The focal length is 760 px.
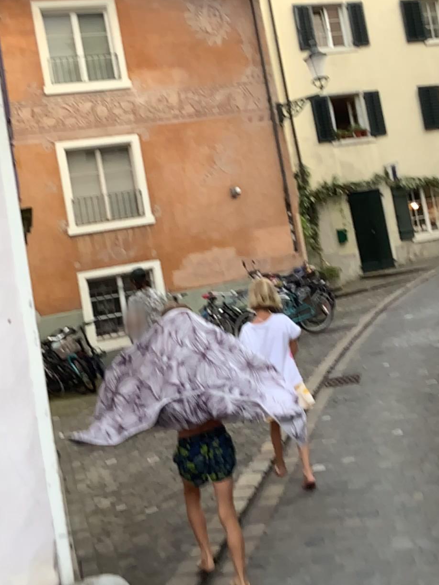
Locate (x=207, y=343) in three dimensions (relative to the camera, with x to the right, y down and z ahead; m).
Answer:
(-0.05, 0.22, 3.39)

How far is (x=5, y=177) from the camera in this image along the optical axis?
238 centimetres

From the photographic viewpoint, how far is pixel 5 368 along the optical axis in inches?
92.3

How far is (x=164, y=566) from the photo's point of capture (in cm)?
376

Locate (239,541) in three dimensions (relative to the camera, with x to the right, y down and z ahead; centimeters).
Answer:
(10, 124, 394)

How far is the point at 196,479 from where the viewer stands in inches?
133

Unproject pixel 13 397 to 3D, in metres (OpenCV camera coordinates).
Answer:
(-0.63, 0.32, 2.34)

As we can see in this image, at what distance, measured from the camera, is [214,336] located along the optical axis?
3.45 metres

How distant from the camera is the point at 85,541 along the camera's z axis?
429 cm

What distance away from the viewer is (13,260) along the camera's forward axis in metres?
2.38

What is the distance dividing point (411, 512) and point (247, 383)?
1.32 metres

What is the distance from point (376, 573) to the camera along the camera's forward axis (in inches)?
133

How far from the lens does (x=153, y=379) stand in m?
3.29
